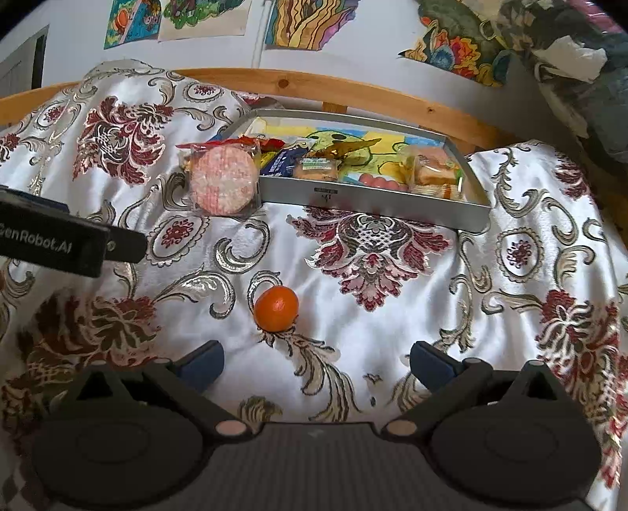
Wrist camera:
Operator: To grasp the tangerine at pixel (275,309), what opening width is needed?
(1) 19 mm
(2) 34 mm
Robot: 2
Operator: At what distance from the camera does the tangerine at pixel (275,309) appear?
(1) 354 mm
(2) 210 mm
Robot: 2
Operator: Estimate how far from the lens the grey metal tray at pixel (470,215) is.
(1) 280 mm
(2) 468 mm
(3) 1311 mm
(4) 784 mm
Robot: 1
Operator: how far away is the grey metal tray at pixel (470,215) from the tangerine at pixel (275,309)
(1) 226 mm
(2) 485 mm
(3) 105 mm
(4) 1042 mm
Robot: 1
